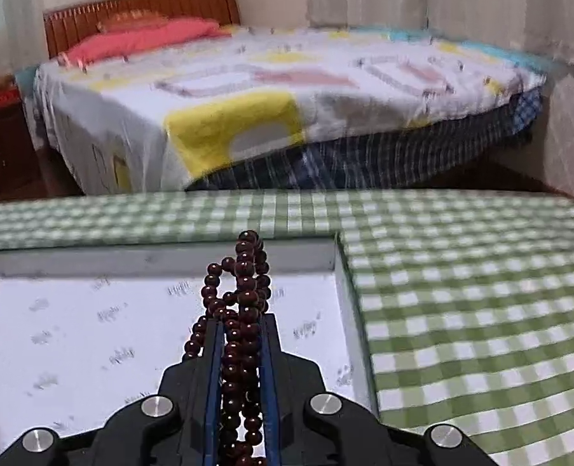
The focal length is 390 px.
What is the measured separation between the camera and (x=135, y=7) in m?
2.101

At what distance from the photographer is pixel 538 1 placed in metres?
1.021

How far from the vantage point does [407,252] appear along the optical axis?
0.346 m

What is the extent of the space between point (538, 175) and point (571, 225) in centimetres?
126.5

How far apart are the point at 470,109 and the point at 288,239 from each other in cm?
85.1

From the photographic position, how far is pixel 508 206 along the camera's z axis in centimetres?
43.0

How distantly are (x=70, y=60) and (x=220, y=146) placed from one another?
1.763 meters

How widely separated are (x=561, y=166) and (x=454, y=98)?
811 millimetres

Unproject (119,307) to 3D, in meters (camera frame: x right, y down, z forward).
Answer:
(-0.129, 0.059, 0.280)

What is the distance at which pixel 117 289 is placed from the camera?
0.299 metres

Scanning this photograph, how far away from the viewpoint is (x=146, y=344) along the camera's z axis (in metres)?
0.249

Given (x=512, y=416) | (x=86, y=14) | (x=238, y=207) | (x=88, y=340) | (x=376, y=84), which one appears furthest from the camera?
(x=86, y=14)

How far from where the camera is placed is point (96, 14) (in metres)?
1.953

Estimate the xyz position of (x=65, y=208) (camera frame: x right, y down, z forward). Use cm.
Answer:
(-30.3, -3.4, 47.4)

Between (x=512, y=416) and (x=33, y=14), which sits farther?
(x=33, y=14)

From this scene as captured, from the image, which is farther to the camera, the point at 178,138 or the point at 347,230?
the point at 178,138

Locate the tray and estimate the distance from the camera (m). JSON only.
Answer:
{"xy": [161, 259], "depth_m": 0.307}

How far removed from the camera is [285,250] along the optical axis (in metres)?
0.306
